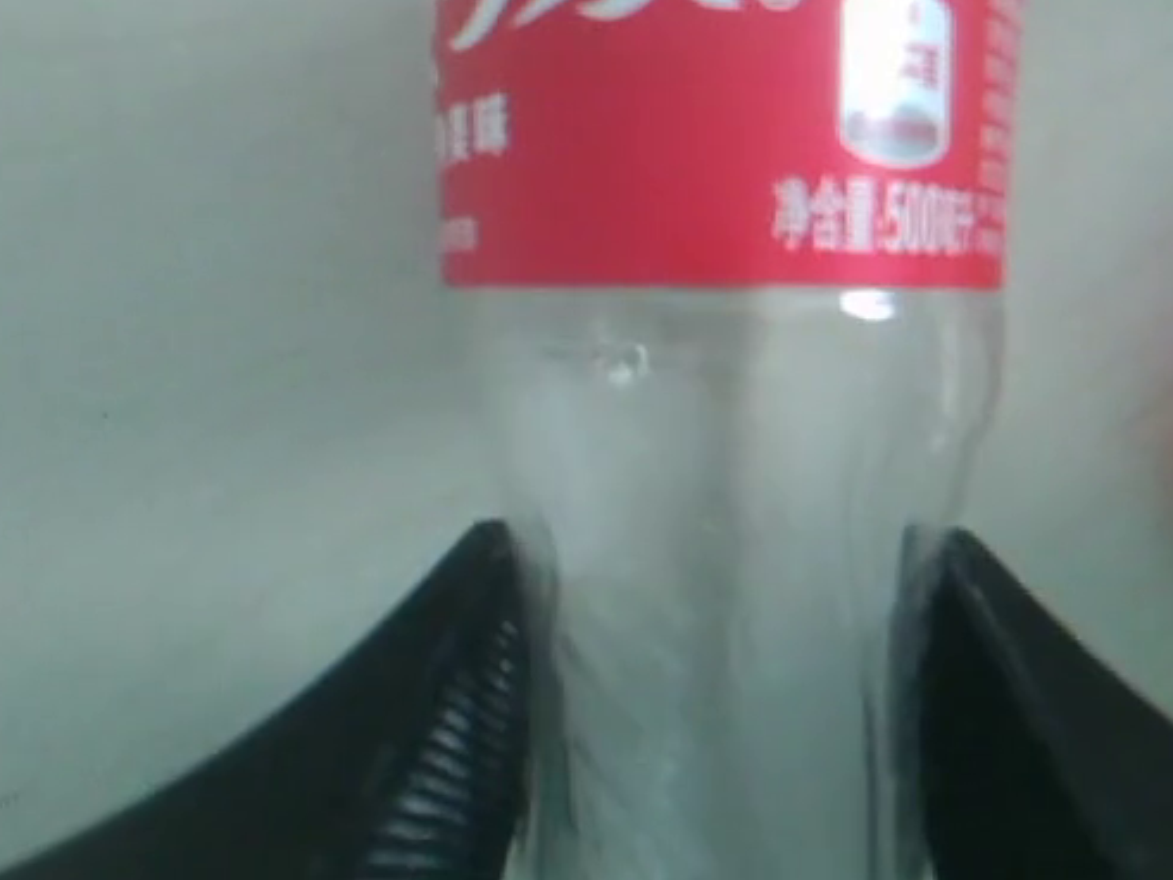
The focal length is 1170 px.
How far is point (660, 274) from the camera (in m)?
0.088
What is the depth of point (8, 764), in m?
0.145
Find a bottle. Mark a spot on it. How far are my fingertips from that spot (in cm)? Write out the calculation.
Where the fingertips would meet: at (737, 613), depth ~ 12.0 cm
Bottle: at (729, 15), depth ~ 8.4 cm
Ahead = object depth - fingertip depth = 8.4 - 12.0 = -3.6 cm
Right of the fingertips ~ -0.1 cm
Down from the fingertips ~ -5.2 cm
Total distance = sqrt(ahead**2 + right**2 + down**2) = sqrt((-3.6)**2 + (-0.1)**2 + (-5.2)**2) = 6.3 cm
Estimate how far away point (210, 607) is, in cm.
14.7
